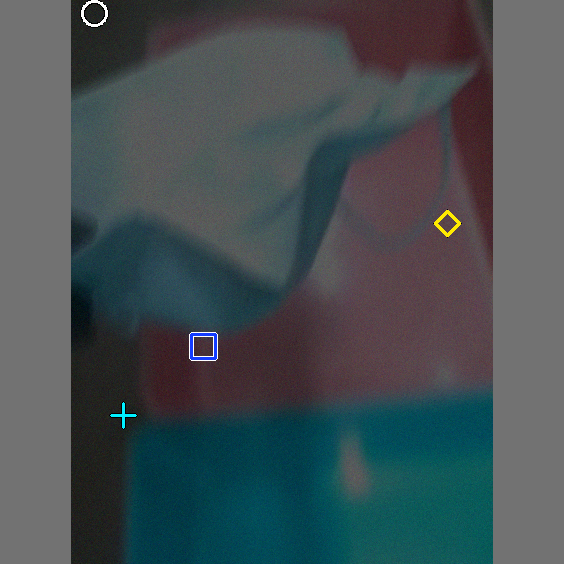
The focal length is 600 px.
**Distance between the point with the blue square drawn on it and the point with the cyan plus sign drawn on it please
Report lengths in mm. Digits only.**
77

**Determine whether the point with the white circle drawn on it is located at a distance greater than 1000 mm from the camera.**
no

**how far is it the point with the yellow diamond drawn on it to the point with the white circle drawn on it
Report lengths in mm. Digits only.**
462

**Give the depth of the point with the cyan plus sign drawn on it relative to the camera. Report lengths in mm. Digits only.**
420

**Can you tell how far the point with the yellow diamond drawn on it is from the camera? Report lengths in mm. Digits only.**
480

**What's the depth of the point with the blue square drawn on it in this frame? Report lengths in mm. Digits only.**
440

